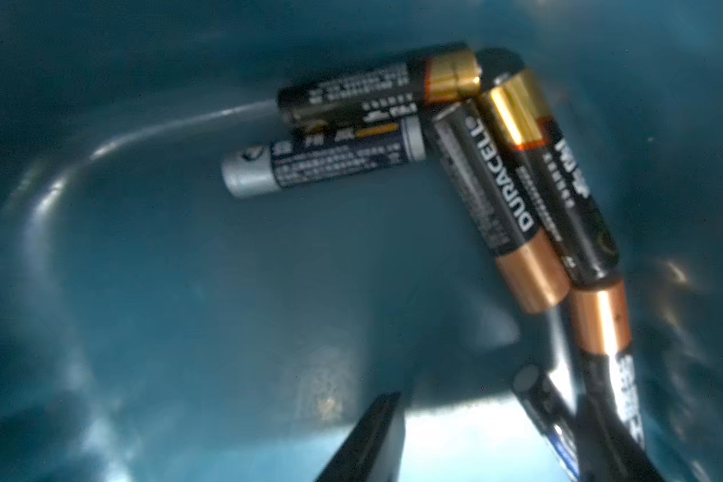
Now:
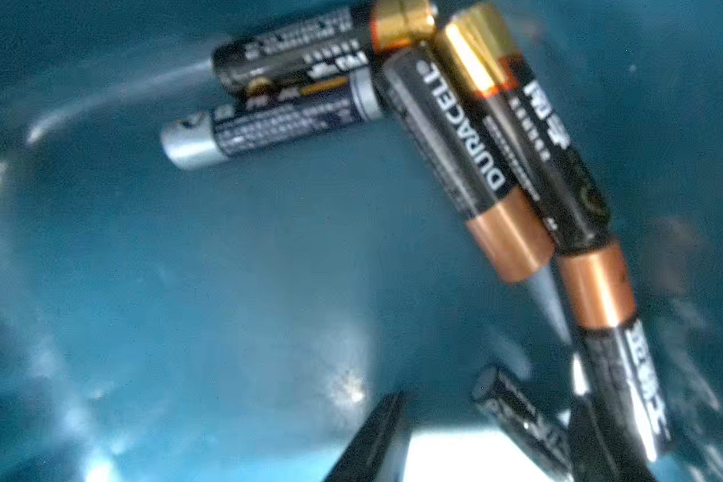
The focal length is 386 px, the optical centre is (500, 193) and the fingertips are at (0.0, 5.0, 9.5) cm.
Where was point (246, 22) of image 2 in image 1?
[308, 70]
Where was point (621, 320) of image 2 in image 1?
[618, 349]
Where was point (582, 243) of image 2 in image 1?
[593, 280]
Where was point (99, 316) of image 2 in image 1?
[130, 330]
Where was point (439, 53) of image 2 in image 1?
[483, 110]
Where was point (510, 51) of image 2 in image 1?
[544, 113]
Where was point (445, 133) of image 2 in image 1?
[484, 179]
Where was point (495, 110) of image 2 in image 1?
[528, 162]
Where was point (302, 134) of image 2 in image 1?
[353, 171]
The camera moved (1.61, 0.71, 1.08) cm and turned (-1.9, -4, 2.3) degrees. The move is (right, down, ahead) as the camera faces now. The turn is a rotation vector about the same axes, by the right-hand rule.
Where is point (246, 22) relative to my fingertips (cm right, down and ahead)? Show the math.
Same point in image 1: (308, 70)
Lens distortion: small
Corrected for the turn = (308, 70) rotated by (1.9, 4, -2.3) degrees = (334, 67)
Parallax in x = 334 - 246 = 88 px
Pixels from centre = 334 - 500 = -166 px
Depth = (focal length * move right - pixels from centre * move ahead) / parallax = (386 * 1.61 - (-166) * 1.08) / 88 = (621.46 - (-179.28)) / 88 = 800.74 / 88 = 9.1 cm
Right of the camera ~ -6.0 cm
Down from the camera ~ -3.8 cm
From the fingertips = (right, down, depth) - fingertips = (-6.0, -3.8, 9.1) - (0.0, 5.0, 9.5) = (-6.0, -8.8, -0.4) cm
Is that point where the fingertips would close? no
